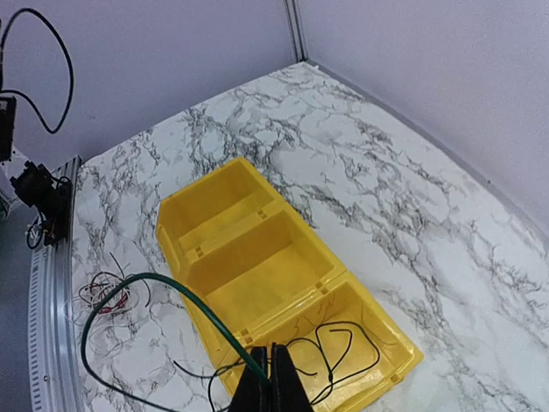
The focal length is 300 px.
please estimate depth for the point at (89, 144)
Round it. 0.74 m.
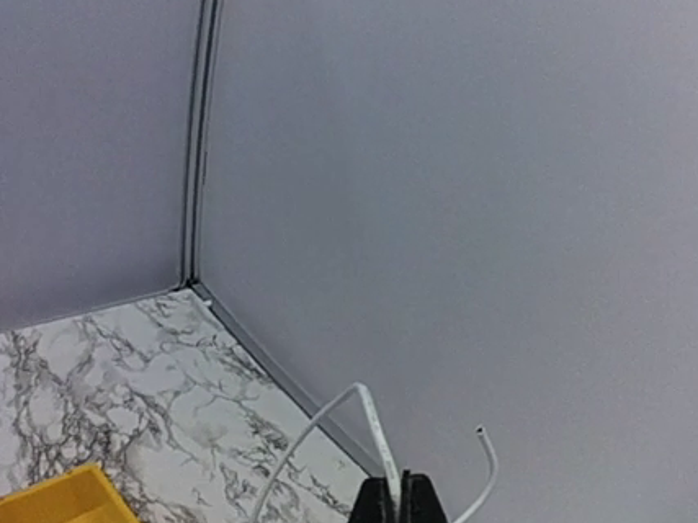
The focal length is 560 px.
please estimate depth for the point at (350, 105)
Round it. 0.67 m.
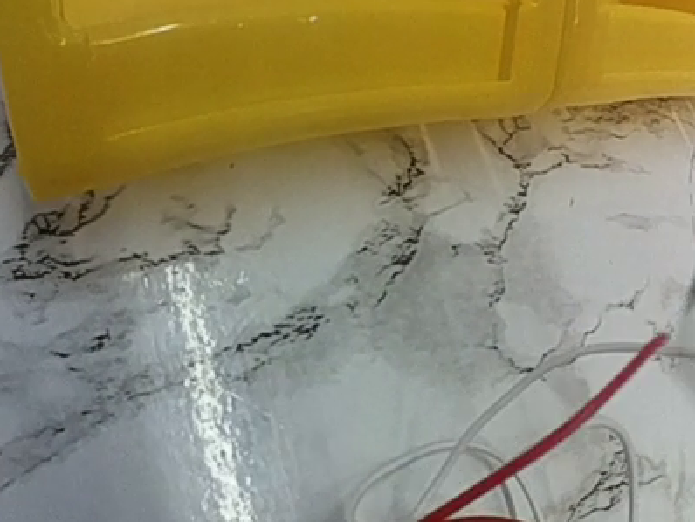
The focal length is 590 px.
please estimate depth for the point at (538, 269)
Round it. 0.15 m.
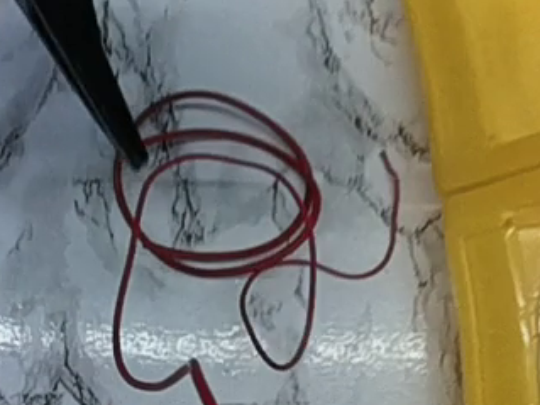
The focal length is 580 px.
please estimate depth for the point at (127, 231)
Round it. 0.24 m.
